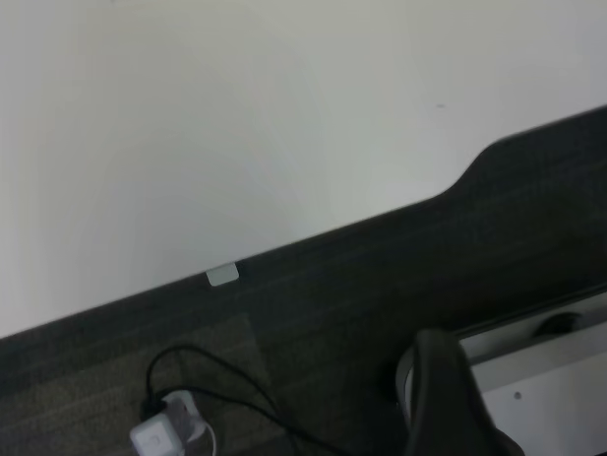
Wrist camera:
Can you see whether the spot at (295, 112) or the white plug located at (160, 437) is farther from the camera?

The farther one is the white plug located at (160, 437).

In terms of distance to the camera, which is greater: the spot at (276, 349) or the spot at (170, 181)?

The spot at (276, 349) sits farther back.

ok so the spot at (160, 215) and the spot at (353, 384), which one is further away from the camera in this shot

The spot at (353, 384) is further away.

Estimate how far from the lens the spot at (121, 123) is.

0.46 m.

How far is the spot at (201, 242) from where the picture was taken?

Depth: 0.45 m.

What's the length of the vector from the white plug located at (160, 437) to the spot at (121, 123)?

Approximately 0.74 m.

